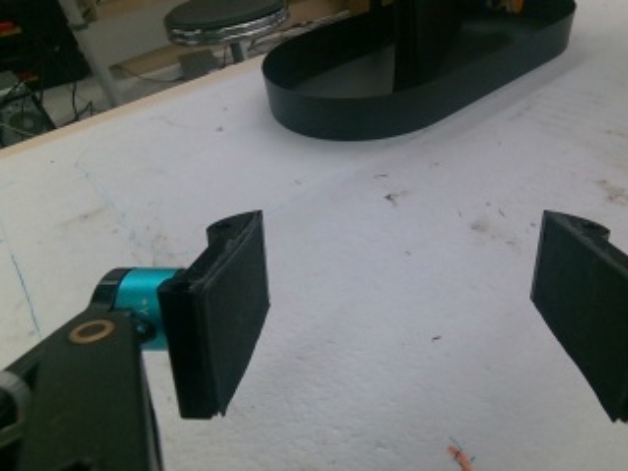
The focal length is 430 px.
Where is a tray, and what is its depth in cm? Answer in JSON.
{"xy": [340, 122], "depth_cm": 27.4}
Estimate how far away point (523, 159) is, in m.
0.249
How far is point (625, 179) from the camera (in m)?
0.227
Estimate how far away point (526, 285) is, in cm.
18.2
